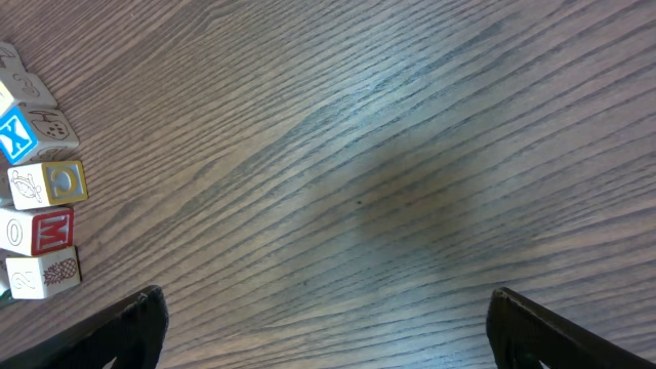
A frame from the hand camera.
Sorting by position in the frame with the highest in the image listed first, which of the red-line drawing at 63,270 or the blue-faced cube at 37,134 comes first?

the blue-faced cube

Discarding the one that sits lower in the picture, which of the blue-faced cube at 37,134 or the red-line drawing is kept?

the blue-faced cube

